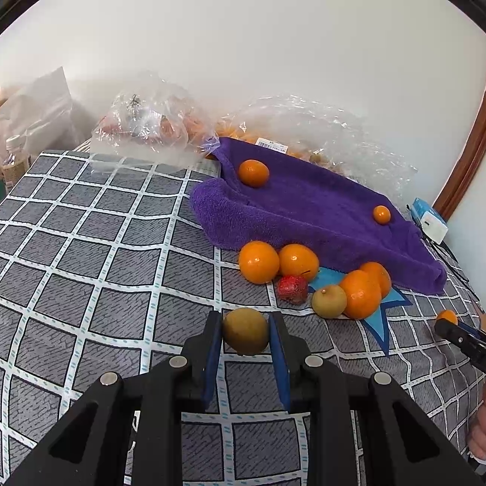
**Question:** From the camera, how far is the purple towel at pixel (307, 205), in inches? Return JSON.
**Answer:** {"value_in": 11.6}

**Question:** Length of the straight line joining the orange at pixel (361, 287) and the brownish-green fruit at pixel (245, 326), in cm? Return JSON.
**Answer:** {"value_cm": 11.0}

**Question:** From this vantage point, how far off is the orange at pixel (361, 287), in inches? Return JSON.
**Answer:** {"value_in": 6.5}

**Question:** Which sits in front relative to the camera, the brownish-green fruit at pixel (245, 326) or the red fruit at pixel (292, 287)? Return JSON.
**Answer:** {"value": "brownish-green fruit"}

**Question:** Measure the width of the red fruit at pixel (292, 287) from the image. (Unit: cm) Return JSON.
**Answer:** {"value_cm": 2.3}

